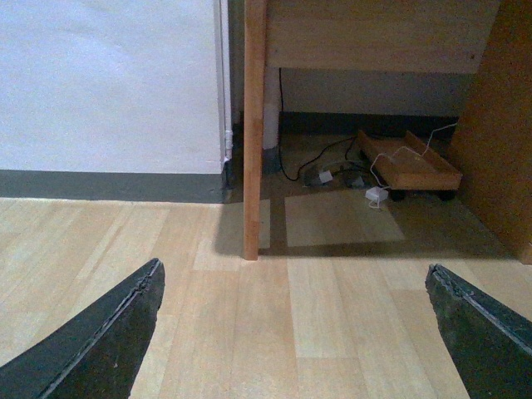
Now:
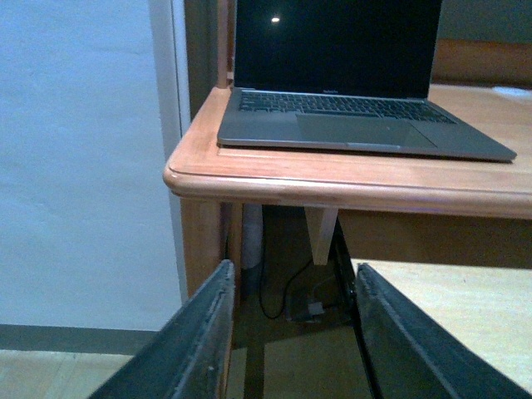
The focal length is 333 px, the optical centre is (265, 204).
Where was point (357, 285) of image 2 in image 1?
on the gripper
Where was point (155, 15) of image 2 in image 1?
out of view
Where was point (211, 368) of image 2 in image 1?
on the gripper
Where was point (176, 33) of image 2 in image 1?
out of view
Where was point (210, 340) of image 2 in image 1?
on the gripper
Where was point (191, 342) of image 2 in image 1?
on the gripper
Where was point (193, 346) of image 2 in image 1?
on the gripper
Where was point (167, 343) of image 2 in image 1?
on the gripper
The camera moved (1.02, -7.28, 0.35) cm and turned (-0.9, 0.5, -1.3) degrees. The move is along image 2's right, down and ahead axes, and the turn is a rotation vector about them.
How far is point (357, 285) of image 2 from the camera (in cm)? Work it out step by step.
In image 1: it moves with the camera, so can't triangulate
Depth ≈ 9.8 cm
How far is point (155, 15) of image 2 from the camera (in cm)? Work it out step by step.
In image 1: out of view, so can't triangulate
Depth ≈ 50.8 cm
